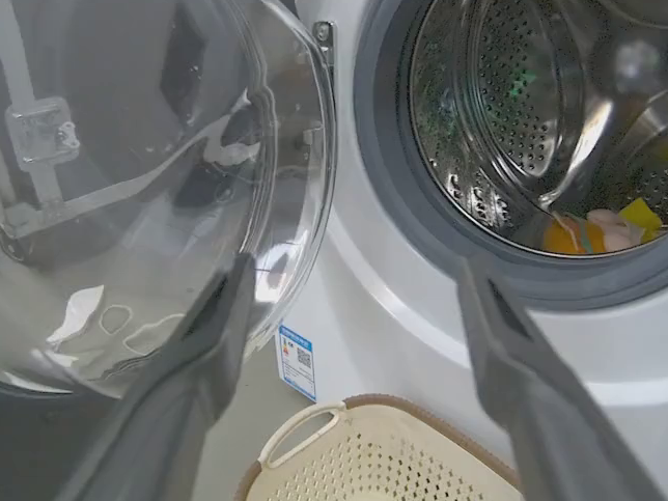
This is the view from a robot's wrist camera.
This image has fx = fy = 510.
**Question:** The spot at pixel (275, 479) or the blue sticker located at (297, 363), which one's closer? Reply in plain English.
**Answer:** The closer one is the spot at pixel (275, 479).

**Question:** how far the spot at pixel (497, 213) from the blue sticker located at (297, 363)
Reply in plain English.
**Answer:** Looks like 14.8 in.

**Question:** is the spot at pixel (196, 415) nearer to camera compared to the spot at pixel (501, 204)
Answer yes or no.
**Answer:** Yes

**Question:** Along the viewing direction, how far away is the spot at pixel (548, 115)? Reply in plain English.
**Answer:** It's roughly 29.5 in from the lens.

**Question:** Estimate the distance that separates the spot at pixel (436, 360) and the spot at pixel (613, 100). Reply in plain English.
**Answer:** 17.8 in or so.

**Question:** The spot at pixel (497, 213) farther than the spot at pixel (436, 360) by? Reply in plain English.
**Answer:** 9.0 in, approximately.

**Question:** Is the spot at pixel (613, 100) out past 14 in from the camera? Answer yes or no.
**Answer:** Yes

